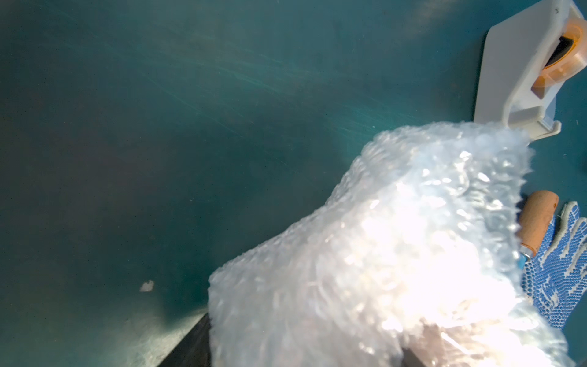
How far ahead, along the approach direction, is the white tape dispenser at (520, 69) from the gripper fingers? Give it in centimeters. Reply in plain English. The approach-axis offset between the TCP and the white tape dispenser at (520, 69) is 13.7 cm.
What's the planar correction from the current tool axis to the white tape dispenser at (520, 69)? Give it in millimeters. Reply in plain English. The in-plane displacement from the gripper axis to the white tape dispenser at (520, 69) amounts to 196 mm to the right and 95 mm up.
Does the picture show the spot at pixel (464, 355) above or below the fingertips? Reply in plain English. The spot at pixel (464, 355) appears below the fingertips in the picture.
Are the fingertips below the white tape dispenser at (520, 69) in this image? Yes.
